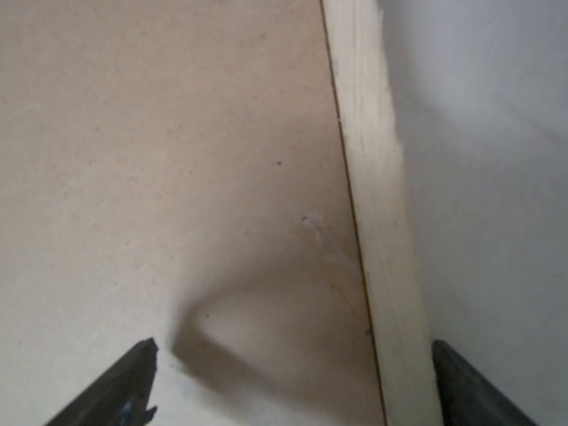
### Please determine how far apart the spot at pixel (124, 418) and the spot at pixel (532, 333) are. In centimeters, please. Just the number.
12.5

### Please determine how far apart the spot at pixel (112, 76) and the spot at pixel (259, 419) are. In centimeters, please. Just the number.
13.3

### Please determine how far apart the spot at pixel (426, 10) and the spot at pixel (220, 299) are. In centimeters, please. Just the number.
11.9

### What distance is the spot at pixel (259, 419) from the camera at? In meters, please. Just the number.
0.115

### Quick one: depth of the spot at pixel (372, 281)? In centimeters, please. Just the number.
8.7

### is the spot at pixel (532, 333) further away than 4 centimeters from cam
Yep.

